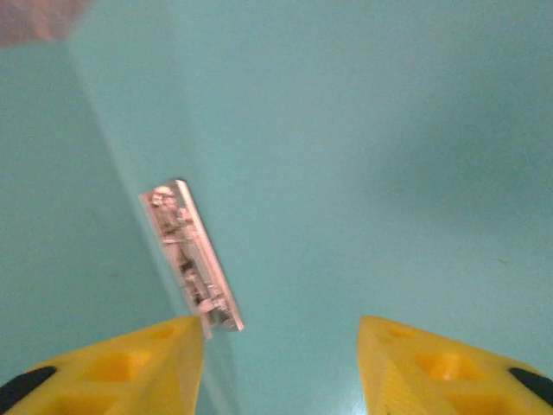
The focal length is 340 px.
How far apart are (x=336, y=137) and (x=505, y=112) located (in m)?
0.054

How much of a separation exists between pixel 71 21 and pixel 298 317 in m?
0.211

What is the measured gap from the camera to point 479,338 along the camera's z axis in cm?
12.5

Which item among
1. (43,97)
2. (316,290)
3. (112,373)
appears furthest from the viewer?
(43,97)

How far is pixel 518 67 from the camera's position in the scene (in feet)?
0.306

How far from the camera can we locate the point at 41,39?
216 mm

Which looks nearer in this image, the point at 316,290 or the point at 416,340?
the point at 416,340

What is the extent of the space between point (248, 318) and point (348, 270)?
7.8cm

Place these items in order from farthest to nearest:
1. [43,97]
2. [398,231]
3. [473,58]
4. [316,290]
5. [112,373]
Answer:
[43,97] → [316,290] → [398,231] → [473,58] → [112,373]

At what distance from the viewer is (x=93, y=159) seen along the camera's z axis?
22.8 cm

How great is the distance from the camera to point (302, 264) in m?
0.160

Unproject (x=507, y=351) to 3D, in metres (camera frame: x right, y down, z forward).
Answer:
(0.082, 0.053, 0.121)

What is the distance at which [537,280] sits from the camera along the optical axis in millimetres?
108

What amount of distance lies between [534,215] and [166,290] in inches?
8.45

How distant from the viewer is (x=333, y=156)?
132mm

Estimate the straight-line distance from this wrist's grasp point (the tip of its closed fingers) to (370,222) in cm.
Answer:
6.0

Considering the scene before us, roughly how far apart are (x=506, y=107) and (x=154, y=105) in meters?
0.158

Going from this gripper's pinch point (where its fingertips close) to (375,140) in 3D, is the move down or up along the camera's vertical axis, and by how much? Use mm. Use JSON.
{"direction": "up", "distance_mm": 58}

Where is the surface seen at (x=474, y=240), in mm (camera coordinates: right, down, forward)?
(66, 12, 114)

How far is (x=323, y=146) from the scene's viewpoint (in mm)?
133

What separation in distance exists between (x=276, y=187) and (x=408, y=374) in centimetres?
10.3

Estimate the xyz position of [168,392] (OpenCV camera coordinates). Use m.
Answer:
(-0.022, 0.038, 0.067)

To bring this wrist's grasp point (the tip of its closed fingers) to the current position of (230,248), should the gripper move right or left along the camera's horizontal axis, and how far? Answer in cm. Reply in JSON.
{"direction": "left", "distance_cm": 2.7}

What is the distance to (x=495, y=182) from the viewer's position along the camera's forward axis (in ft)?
0.346

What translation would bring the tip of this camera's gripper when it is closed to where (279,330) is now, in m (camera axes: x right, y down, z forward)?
(-0.001, 0.034, 0.091)

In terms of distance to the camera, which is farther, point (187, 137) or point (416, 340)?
point (187, 137)

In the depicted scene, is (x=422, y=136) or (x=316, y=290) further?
(x=316, y=290)
